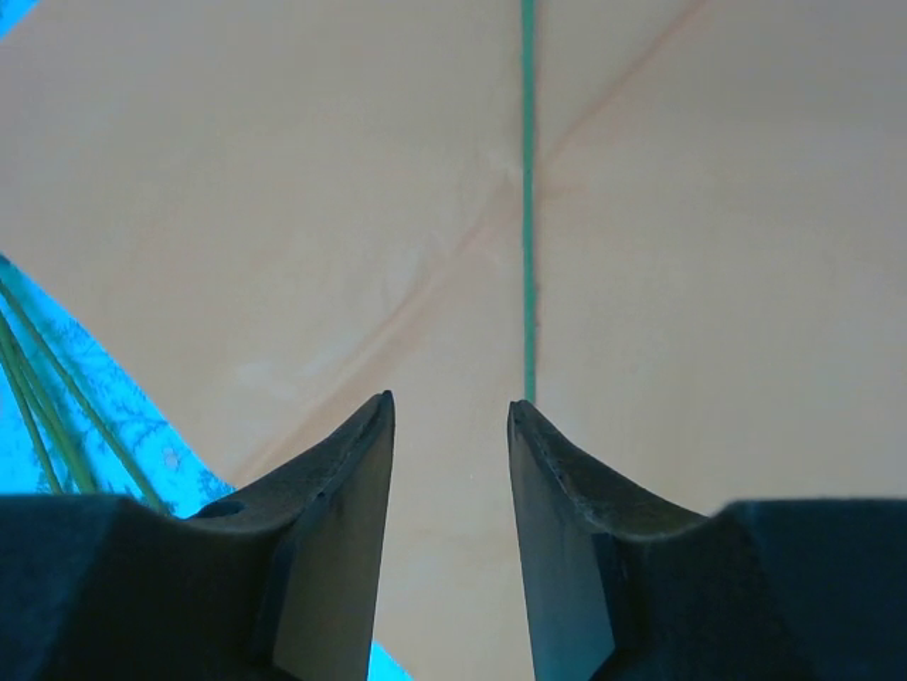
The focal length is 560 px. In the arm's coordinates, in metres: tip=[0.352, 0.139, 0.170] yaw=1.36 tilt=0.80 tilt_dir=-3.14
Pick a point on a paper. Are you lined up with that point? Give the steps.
Paper: pixel (284, 170)
Spot straight below the gripper: (516, 348)
Gap right in the picture ≈ -0.132 m
Gap up in the picture ≈ 0.097 m
Picture right, in the arm's axes = (cos(yaw), sin(yaw)) = (cos(1.36), sin(1.36)) = (0.209, 0.978)
Picture up, in the arm's axes = (-sin(yaw), cos(yaw)) = (-0.978, 0.209)
Move = gap right · picture right + gap up · picture up = -0.132 · (0.209, 0.978) + 0.097 · (-0.978, 0.209) = (-0.122, -0.109) m
Goal = tip + move = (0.352, 0.139) + (-0.122, -0.109) = (0.230, 0.030) m
Distance to move = √((-0.122)² + (-0.109)²) = 0.164 m
Lined up (within 0.02 m)? 0.164 ≥ 0.02, so no
